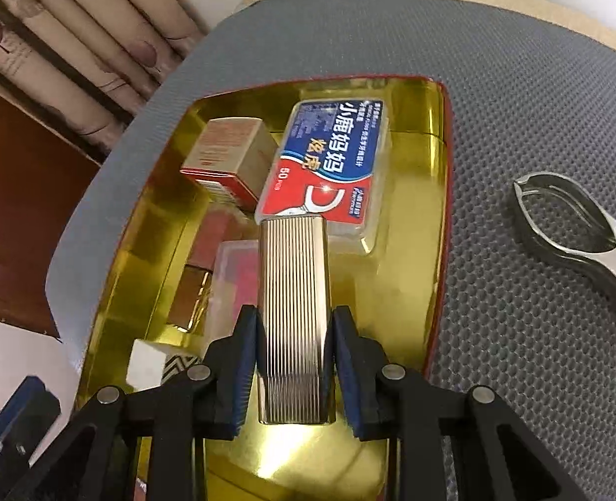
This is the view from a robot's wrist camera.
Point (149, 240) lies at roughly 18 centimetres from the camera.
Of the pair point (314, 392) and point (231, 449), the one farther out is point (231, 449).
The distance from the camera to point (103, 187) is 29 centimetres.
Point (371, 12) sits 24 centimetres from the camera.
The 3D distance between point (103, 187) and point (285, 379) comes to 32 centimetres.
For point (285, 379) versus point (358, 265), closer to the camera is point (285, 379).
